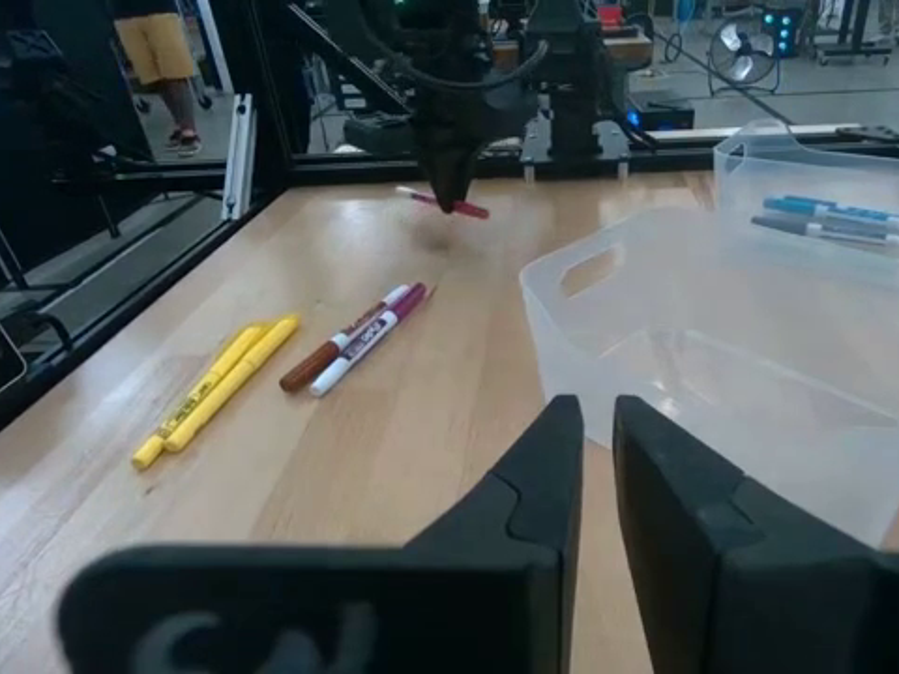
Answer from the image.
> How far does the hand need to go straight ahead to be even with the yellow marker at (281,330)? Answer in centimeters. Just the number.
30.2
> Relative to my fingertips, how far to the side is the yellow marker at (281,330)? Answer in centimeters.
19.1 to the left
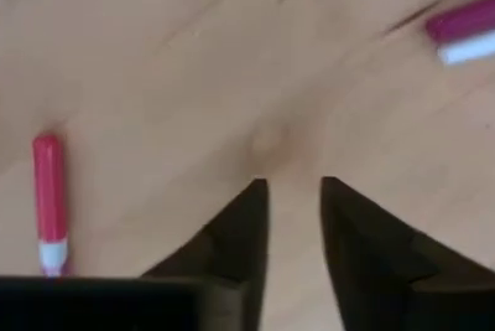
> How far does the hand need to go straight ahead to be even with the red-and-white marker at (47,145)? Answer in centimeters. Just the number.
5.5
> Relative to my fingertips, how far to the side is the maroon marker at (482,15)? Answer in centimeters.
8.3 to the right
